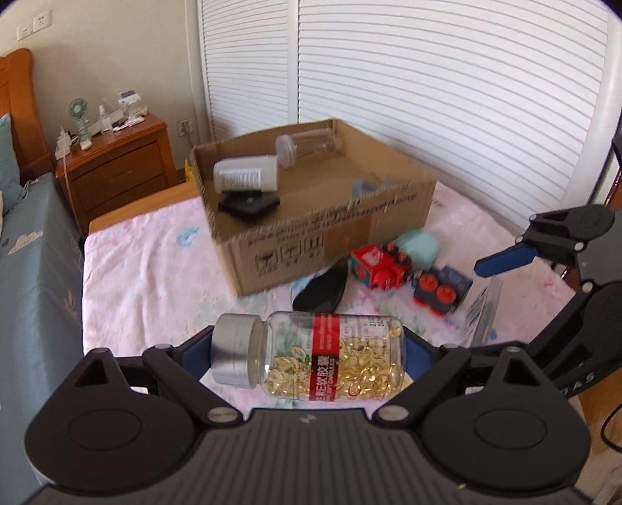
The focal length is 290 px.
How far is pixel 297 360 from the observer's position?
11.8cm

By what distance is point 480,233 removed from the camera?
348 mm

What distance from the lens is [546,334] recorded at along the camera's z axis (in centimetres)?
10.8

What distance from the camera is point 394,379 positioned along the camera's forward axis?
0.367ft

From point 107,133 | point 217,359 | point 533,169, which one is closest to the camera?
point 217,359

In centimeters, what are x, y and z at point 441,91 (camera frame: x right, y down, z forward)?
(26.6, -33.8, 46.0)

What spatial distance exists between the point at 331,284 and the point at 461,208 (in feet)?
0.841

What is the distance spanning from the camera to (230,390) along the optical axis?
0.706 feet

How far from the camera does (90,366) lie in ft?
0.230

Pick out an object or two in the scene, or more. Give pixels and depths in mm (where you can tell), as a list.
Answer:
- floral bedspread (155,280): 296 mm
- open cardboard box (331,248): 293 mm
- clear jar (306,145)
- black pouch (248,204): 339 mm
- nightstand (116,171): 876 mm
- white bottle (246,179): 351 mm

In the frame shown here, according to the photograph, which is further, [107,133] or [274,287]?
[107,133]

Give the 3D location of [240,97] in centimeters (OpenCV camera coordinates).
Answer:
(-27.7, -68.1, 104.6)

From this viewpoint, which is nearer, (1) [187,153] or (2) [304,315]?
(2) [304,315]

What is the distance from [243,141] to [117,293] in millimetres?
285

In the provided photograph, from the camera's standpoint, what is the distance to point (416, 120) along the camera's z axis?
21.30 inches

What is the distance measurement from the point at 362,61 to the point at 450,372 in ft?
2.273

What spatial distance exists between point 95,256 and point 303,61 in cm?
71.9

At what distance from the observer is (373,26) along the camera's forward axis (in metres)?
0.472
